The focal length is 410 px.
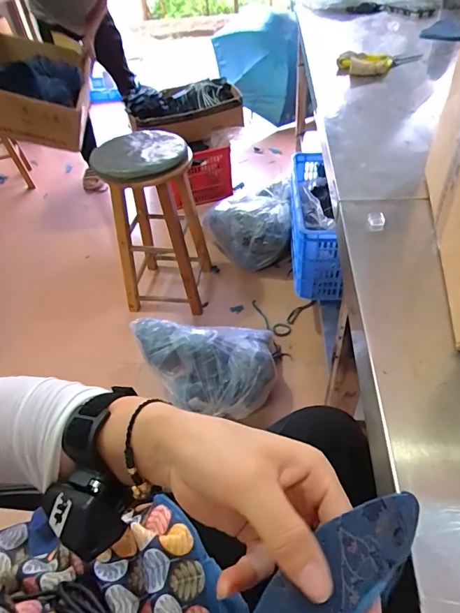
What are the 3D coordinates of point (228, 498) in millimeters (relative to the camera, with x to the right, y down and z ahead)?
(-1, 91, 195)

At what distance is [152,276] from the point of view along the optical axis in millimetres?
1740

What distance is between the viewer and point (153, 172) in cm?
117.0

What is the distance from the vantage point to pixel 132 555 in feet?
1.444

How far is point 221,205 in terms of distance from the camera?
67.03 inches

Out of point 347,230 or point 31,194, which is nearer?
point 347,230

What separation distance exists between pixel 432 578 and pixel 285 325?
1.264 metres

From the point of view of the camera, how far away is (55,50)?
73.76 inches

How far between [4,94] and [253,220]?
1068 mm

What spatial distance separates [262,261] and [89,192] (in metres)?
1.364

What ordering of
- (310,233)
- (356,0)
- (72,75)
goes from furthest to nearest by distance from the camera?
(72,75) > (356,0) > (310,233)

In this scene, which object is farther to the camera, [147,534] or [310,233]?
[310,233]

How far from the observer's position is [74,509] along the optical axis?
0.254m

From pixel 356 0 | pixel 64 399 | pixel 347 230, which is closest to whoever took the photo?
pixel 64 399

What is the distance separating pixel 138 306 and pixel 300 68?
1.577m

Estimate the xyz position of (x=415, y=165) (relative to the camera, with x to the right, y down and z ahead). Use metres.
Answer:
(0.276, -0.210, 0.609)

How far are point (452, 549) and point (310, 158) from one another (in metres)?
1.462

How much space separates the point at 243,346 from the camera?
47.11 inches

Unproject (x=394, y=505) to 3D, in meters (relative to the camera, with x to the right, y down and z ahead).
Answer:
(0.084, 0.101, 0.208)

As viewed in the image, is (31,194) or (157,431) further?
(31,194)

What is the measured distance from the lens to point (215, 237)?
1.817 m

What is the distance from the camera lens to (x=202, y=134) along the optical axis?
6.612 ft

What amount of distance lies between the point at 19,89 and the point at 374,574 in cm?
200.5
